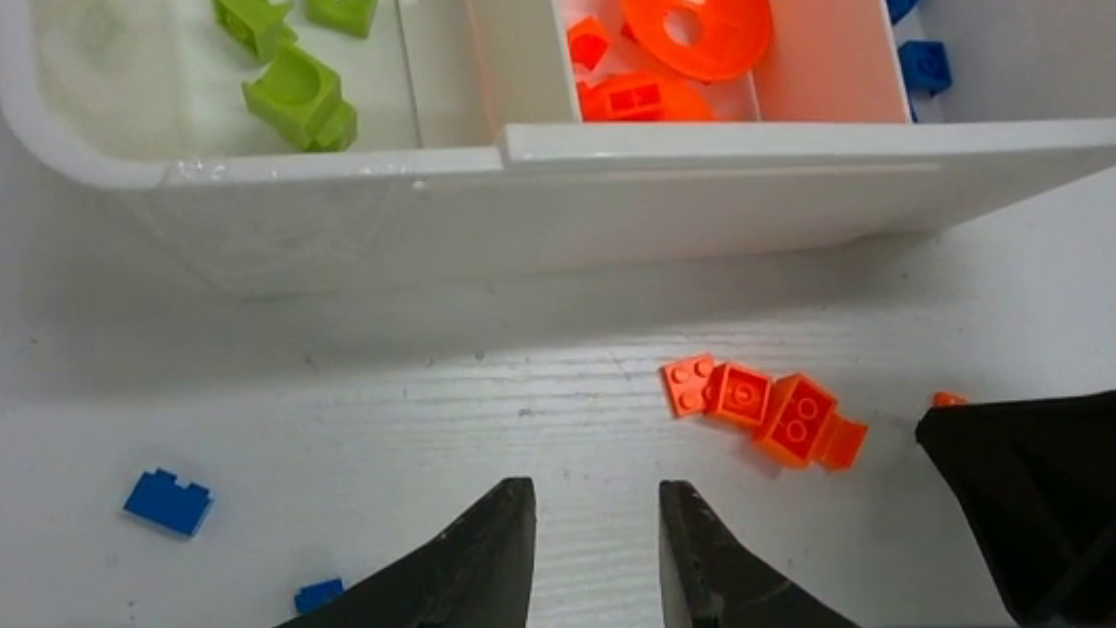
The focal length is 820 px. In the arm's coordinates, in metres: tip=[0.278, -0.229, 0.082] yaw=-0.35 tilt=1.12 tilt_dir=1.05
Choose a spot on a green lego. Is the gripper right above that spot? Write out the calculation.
Green lego: at (251, 19)
Where the gripper would land: (518, 522)
Offset right in the picture ~ -0.075 m
Offset up in the picture ~ 0.121 m
Picture right, in the arm's axes = (cos(yaw), sin(yaw)) = (cos(-0.35), sin(-0.35)) = (0.939, -0.343)
Picture up, in the arm's axes = (-sin(yaw), cos(yaw)) = (0.343, 0.939)
Move = offset right * picture right + offset up * picture up = -0.075 * (0.939, -0.343) + 0.121 * (0.343, 0.939) = (-0.029, 0.139) m
Goal = tip + move = (0.278, -0.229) + (-0.029, 0.139) = (0.249, -0.090) m
Distance to move = sqrt((-0.029)**2 + 0.139**2) = 0.142 m
Lined up (within 0.02 m)? 0.142 >= 0.02, so no
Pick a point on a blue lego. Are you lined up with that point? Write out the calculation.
Blue lego: at (178, 510)
Where the gripper would land: (518, 522)
Offset right in the picture ~ -0.081 m
Offset up in the picture ~ 0.001 m
Picture right, in the arm's axes = (cos(yaw), sin(yaw)) = (cos(-0.35), sin(-0.35)) = (0.939, -0.343)
Picture up, in the arm's axes = (-sin(yaw), cos(yaw)) = (0.343, 0.939)
Move = offset right * picture right + offset up * picture up = -0.081 * (0.939, -0.343) + 0.001 * (0.343, 0.939) = (-0.076, 0.029) m
Goal = tip + move = (0.278, -0.229) + (-0.076, 0.029) = (0.202, -0.200) m
Distance to move = sqrt((-0.076)**2 + 0.029**2) = 0.081 m
Lined up (within 0.02 m)? 0.081 >= 0.02, so no
